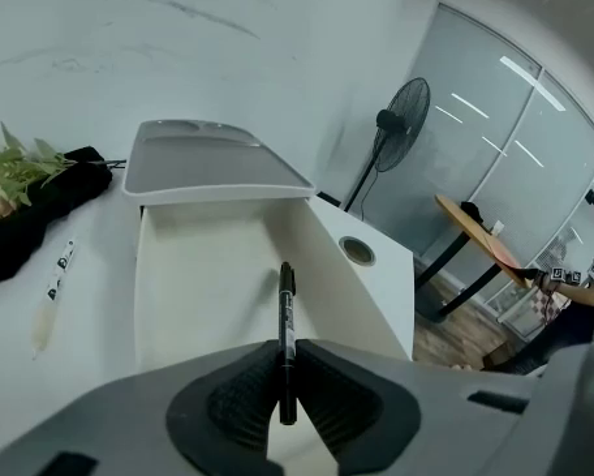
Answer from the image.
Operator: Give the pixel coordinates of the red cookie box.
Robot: I can't find the red cookie box in this picture.
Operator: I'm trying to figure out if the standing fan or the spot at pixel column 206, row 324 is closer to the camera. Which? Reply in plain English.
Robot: Comparing the standing fan with the spot at pixel column 206, row 324, the nearer to the camera is the spot at pixel column 206, row 324.
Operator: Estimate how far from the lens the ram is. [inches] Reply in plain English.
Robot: I'd need a view that shows the ram, and this one doesn't.
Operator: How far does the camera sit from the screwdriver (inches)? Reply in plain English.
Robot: I can't see the screwdriver here.
